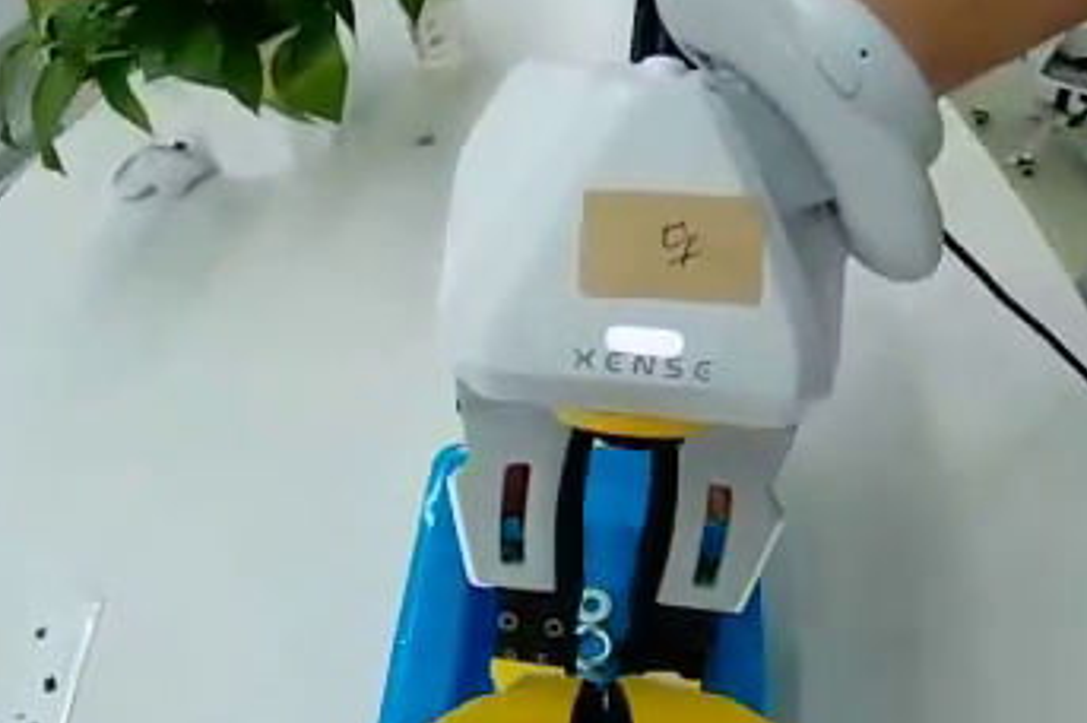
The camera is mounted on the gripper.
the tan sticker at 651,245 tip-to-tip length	1.0 inches
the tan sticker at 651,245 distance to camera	3.6 inches
